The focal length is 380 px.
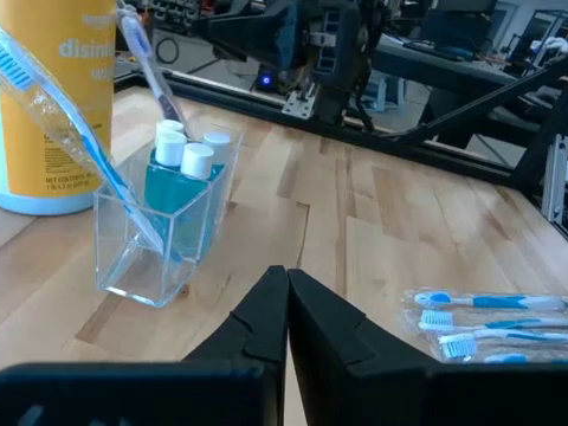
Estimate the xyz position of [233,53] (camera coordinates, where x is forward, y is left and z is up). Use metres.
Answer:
(0.347, 0.046, 0.145)

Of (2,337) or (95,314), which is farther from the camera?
(95,314)

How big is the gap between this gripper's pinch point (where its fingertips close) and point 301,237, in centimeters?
28.5

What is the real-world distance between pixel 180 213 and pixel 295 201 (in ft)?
0.754

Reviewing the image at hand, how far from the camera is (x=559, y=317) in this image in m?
0.376

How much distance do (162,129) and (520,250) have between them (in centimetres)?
45.2

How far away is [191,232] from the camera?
0.277 m

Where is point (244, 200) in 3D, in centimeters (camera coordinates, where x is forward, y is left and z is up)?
(42.8, 4.5, 1.4)

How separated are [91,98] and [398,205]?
1.282 feet

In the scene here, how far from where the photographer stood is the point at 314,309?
0.079m

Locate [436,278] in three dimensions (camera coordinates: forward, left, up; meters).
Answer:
(0.391, -0.149, -0.065)

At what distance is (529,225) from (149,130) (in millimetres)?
562

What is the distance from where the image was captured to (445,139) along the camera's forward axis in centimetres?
93.4

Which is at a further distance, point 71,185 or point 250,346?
point 71,185

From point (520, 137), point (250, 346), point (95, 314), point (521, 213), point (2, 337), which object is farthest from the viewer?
point (520, 137)

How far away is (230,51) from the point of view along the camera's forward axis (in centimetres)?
34.3

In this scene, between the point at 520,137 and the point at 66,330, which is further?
the point at 520,137

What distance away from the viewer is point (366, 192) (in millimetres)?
533

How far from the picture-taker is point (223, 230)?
36.8 cm

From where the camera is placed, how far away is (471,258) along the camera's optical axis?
1.470 feet

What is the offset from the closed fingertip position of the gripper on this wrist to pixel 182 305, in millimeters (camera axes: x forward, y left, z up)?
(163, 75, -47)

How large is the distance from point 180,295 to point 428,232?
0.321m

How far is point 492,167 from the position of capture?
739mm

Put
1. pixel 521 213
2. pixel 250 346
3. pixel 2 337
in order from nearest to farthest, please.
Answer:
pixel 250 346, pixel 2 337, pixel 521 213

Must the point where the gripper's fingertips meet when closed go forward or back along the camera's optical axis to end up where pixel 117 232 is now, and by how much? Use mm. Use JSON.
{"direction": "forward", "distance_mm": 152}

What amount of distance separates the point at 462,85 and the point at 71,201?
957 mm

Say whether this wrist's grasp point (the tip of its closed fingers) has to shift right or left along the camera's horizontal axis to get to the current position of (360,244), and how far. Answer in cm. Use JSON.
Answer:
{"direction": "right", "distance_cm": 7.9}
